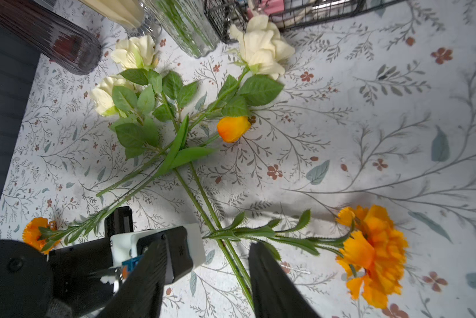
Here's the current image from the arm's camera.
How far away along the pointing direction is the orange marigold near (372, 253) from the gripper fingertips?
roughly 1.6 in
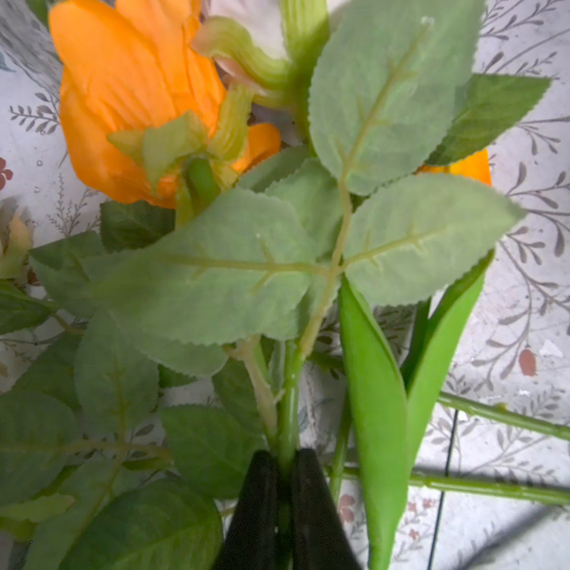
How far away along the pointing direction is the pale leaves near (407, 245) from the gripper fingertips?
roughly 1.0 in
